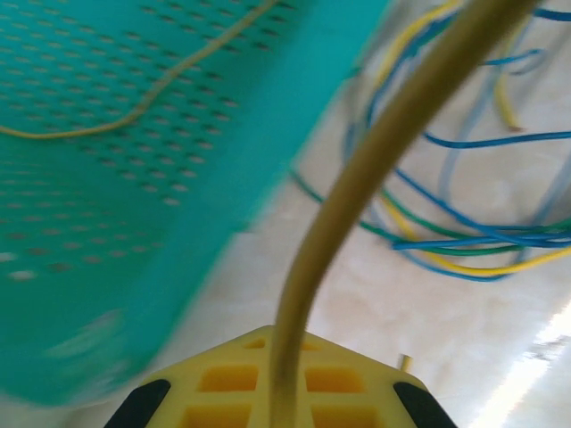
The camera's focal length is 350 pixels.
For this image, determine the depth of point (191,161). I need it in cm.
Measured from the camera, point (191,161) is 19.0 cm away.
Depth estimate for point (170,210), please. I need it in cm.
Point (170,210) lies at roughly 18.9 cm from the camera.
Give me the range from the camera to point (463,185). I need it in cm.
Measured from the camera, point (463,185) is 17.1 cm away.
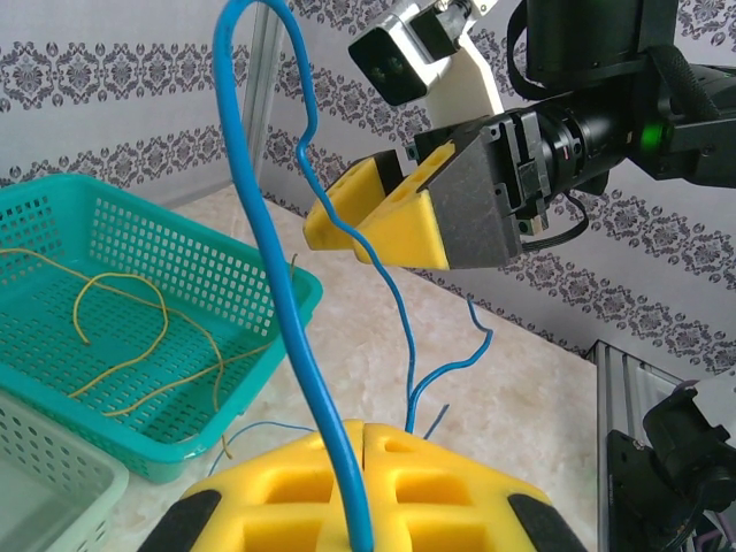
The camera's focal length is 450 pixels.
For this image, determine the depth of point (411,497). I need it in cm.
Measured from the camera, point (411,497) is 7.3 cm away.
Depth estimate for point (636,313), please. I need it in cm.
Point (636,313) lies at roughly 71.6 cm from the camera.
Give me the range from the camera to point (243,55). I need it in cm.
Measured from the camera, point (243,55) is 76.6 cm away.
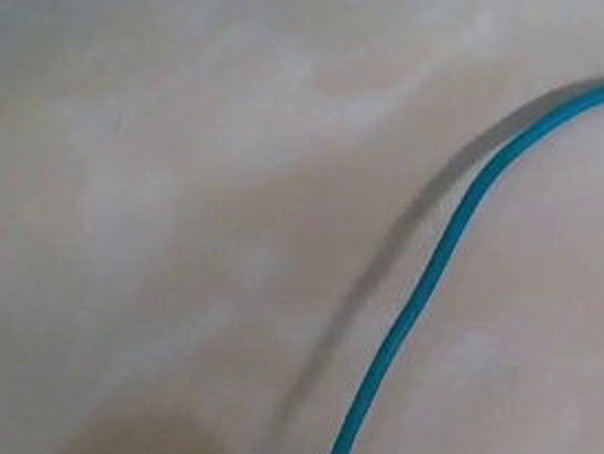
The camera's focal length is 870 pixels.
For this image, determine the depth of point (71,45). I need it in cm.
Measured from the camera, point (71,45) is 10.2 cm away.
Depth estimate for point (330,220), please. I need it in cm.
Point (330,220) lies at roughly 10.0 cm from the camera.
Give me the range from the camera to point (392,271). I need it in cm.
Measured from the camera, point (392,271) is 10.0 cm away.
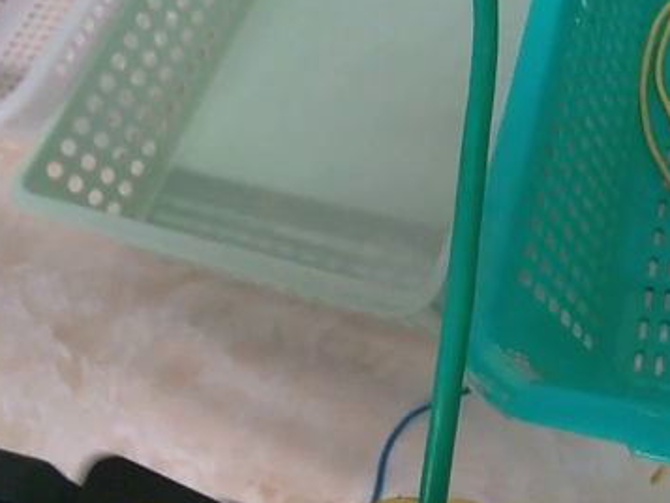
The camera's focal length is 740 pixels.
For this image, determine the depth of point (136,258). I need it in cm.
Measured from the camera, point (136,258) is 46.6 cm away.
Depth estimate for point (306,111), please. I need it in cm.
Point (306,111) lies at roughly 45.7 cm from the camera.
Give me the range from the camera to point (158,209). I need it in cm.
Measured from the camera, point (158,209) is 47.1 cm away.
